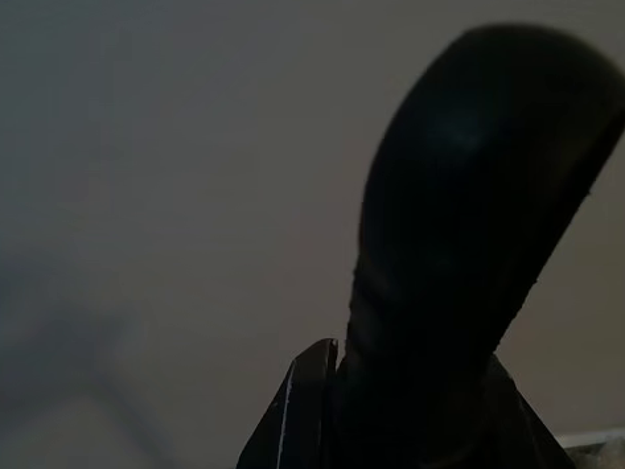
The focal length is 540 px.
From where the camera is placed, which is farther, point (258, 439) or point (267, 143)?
point (267, 143)

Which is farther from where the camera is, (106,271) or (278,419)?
(106,271)

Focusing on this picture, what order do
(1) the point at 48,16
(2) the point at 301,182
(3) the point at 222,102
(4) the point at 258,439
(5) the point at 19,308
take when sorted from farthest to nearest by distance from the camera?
(5) the point at 19,308 → (2) the point at 301,182 → (3) the point at 222,102 → (1) the point at 48,16 → (4) the point at 258,439

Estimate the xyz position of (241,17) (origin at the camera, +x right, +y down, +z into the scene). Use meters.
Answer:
(-0.025, -0.078, 0.198)

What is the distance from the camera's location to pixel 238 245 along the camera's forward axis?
28.7 cm

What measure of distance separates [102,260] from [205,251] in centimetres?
5.3

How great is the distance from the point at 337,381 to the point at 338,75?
0.17 m

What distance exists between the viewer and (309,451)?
69mm

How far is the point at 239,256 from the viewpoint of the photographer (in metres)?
0.29

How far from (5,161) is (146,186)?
0.06 m

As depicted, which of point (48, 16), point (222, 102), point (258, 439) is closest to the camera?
point (258, 439)

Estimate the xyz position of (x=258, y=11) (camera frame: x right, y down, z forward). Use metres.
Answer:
(-0.019, -0.080, 0.197)

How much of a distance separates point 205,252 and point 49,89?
0.11 m

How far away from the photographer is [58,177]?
0.24 m

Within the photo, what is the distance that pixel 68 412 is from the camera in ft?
1.32

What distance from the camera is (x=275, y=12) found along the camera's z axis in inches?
7.80

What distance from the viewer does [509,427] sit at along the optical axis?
2.85 inches

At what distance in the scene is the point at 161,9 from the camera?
194 mm

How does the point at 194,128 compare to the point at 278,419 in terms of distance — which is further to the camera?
the point at 194,128

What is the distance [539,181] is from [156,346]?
1.083 feet

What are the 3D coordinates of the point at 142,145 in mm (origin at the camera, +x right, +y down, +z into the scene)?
(-72, -37, 234)

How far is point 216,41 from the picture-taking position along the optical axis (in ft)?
0.67

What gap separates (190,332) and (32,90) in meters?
0.18
